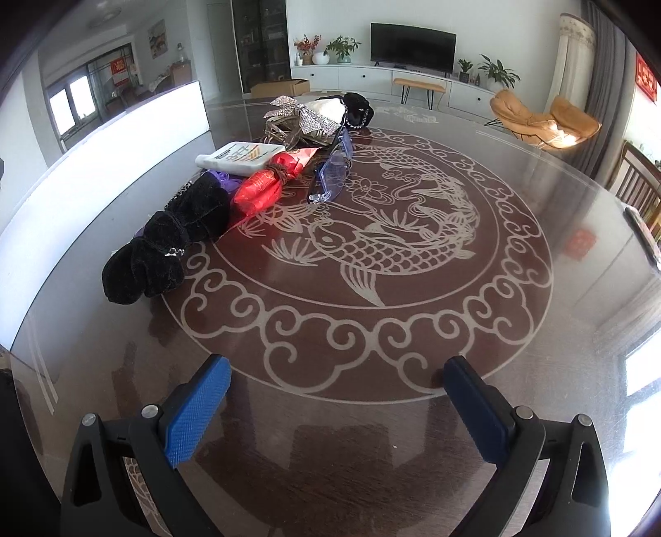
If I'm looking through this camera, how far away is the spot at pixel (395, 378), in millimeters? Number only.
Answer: 111
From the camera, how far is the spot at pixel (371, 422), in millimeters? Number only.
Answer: 99
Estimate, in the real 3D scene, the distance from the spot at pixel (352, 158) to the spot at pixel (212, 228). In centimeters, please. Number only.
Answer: 16.0
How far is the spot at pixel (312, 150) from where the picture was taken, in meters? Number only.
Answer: 0.198
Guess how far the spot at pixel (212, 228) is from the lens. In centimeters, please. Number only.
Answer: 14.8
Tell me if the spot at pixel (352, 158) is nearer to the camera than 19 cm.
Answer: no
